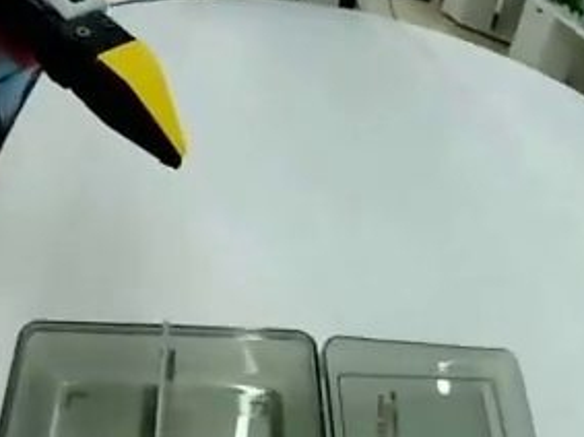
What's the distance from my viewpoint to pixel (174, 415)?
16.9 centimeters.
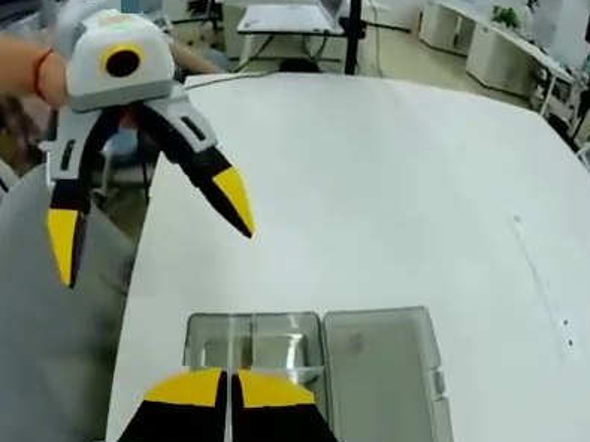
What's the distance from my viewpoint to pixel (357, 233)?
39.5 centimeters.
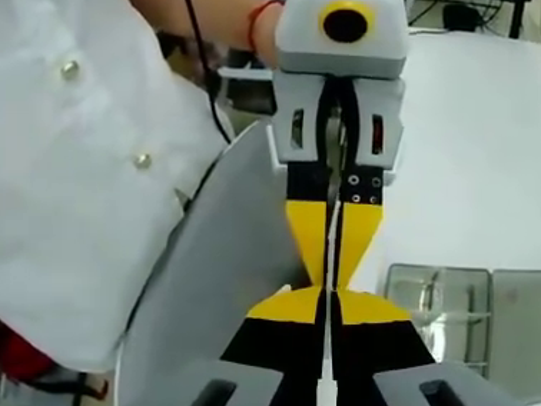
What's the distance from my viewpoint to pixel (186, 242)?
27.1 centimeters.
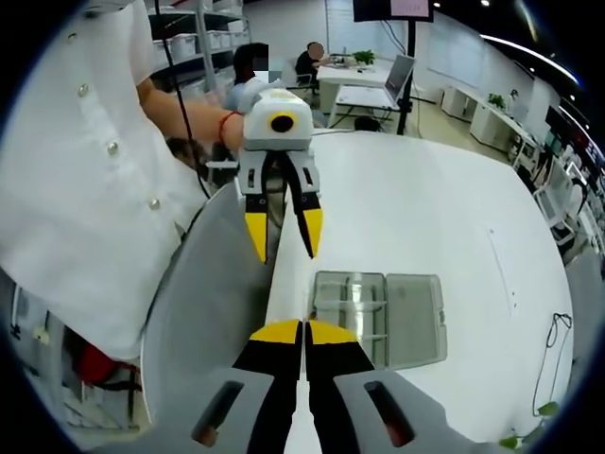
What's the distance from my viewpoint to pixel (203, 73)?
147.2 centimeters.
